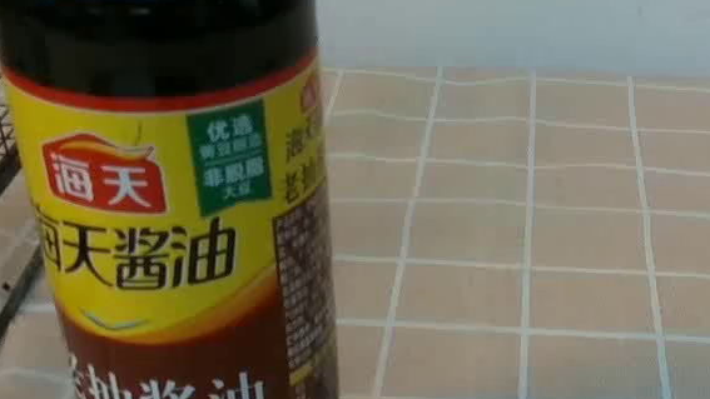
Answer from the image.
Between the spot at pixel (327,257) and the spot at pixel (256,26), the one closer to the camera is the spot at pixel (256,26).
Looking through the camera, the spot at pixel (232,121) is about 22.2 cm away.
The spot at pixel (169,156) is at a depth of 22.1 cm.
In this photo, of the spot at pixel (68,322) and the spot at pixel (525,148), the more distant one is the spot at pixel (525,148).
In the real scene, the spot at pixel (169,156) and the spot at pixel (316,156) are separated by 3.8 cm, point to point.
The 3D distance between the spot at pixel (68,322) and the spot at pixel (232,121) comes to 6.6 cm.
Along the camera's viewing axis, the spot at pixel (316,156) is 24.9 cm out.
